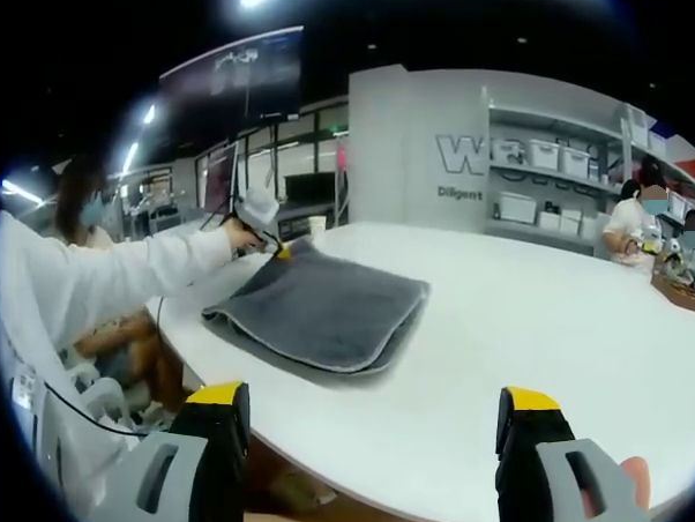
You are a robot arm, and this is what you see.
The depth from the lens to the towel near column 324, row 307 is 407 mm.
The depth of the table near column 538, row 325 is 325 mm.
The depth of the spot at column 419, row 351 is 306 mm.
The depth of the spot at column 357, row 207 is 3057 mm.
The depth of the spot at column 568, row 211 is 1629 mm.
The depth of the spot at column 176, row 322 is 383 mm.
